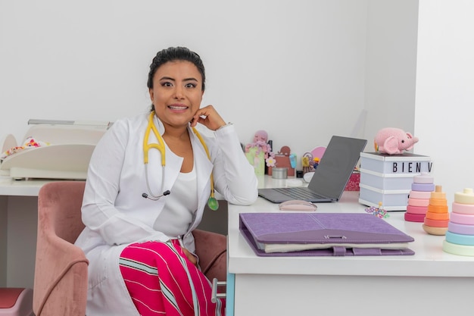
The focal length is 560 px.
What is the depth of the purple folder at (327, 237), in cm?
112.3
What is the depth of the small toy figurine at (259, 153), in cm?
252.5
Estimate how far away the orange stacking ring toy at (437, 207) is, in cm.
131.3
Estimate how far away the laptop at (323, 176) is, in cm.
194.2
